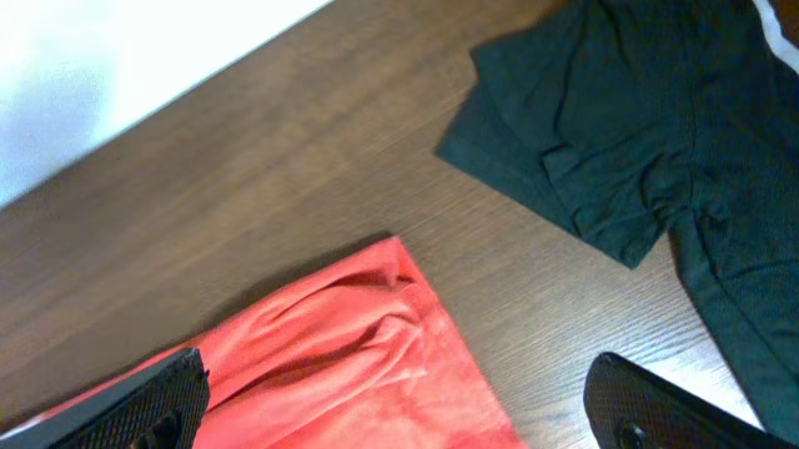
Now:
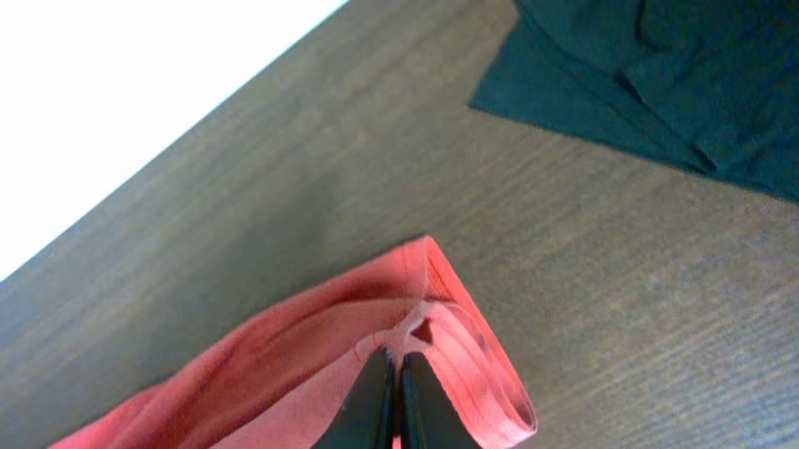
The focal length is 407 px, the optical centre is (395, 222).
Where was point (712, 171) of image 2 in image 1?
[579, 236]
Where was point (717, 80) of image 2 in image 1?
[593, 175]
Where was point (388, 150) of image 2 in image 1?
[369, 180]
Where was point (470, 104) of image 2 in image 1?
[436, 153]
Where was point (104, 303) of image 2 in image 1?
[89, 287]
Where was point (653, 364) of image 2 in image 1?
[531, 345]
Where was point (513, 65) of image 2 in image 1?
[470, 127]
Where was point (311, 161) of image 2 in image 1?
[298, 177]
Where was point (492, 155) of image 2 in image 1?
[450, 199]
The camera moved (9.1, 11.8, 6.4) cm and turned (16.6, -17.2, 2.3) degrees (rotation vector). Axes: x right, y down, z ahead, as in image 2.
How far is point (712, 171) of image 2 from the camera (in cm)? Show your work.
Same point in image 1: (579, 236)
Lens distortion: small
Without the rotation = (579, 236) rotated by (-16.6, 17.2, -2.3) degrees = (778, 364)
Parallax in y = 364 − 171 = 193 px
Pixels from centre = 364 − 222 = 142 px
Depth = (focal length × move down − pixels from centre × move ahead) / parallax = (407 × 11.8 − 142 × 6.4) / 193 = (4802.6 − 908.8) / 193 = 3893.8 / 193 = 20.2 cm
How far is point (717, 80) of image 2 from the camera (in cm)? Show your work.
Same point in image 1: (593, 175)
Lens distortion: small
Without the rotation = (593, 175) rotated by (-16.6, 17.2, -2.3) degrees = (779, 285)
Parallax in y = 285 − 80 = 205 px
Pixels from centre = 285 − 222 = 63 px
Depth = (focal length × move down − pixels from centre × move ahead) / parallax = (407 × 11.8 − 63 × 6.4) / 205 = (4802.6 − 403.2) / 205 = 4399.4 / 205 = 21.5 cm
